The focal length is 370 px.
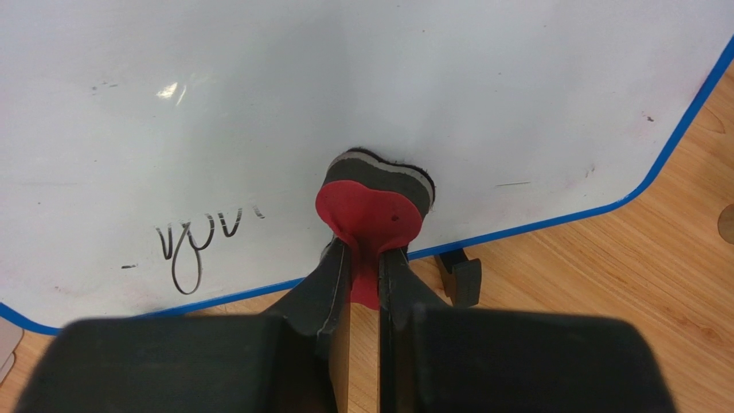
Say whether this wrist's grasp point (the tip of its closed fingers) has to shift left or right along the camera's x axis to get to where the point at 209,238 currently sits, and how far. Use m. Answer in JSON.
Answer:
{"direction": "left", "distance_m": 0.062}

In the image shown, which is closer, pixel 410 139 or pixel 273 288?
pixel 410 139

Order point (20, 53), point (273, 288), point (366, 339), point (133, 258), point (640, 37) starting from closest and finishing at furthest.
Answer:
point (20, 53)
point (640, 37)
point (133, 258)
point (273, 288)
point (366, 339)

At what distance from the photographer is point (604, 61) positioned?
0.434ft

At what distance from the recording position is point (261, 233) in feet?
0.506

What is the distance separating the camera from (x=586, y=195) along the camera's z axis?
0.176 m

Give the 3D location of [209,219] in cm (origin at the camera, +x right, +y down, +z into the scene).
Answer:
(-5.9, 0.5, 14.3)

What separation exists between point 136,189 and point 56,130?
0.029m

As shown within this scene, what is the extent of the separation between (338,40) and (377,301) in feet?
0.291

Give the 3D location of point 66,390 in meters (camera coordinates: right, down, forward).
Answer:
(-0.025, 0.016, 0.031)

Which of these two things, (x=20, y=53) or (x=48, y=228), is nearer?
(x=20, y=53)

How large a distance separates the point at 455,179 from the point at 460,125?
0.082 feet

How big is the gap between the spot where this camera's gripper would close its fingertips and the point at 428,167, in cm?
4.2

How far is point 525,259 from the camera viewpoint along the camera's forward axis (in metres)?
0.211

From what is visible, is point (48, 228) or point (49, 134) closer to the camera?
point (49, 134)

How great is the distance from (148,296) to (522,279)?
0.193 meters

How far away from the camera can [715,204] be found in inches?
8.76

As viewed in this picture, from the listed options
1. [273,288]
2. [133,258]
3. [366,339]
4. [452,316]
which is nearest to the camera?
[452,316]

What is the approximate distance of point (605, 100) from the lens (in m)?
0.143

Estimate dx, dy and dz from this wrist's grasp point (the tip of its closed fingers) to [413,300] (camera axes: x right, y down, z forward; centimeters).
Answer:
(1.2, 0.5, -6.5)

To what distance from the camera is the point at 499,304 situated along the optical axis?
208mm

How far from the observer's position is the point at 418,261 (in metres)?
0.207

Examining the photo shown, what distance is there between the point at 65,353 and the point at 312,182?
11.2 cm

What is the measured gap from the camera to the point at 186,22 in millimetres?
99

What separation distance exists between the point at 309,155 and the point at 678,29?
0.137 meters

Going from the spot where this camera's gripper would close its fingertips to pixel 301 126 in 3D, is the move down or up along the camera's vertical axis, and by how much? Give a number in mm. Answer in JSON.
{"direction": "up", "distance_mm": 44}

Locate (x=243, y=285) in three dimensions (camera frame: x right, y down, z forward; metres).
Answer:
(-0.056, 0.038, 0.173)
